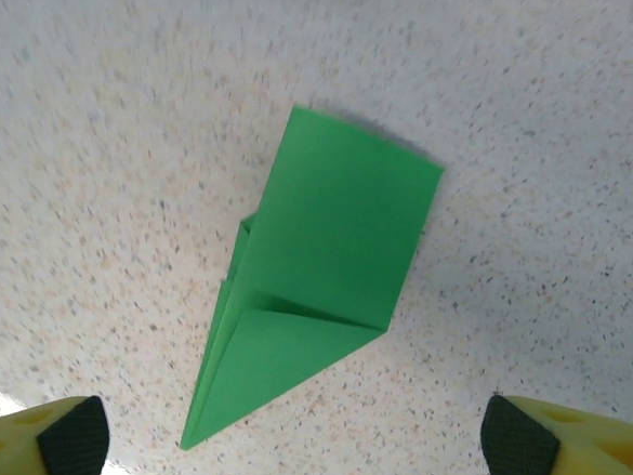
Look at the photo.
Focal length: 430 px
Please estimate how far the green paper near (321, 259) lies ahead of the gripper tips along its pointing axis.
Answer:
0.144 m
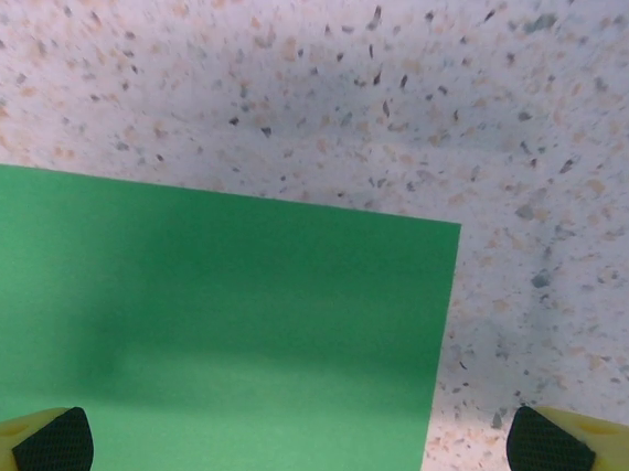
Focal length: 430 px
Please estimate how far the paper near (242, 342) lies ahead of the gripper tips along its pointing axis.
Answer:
0.023 m
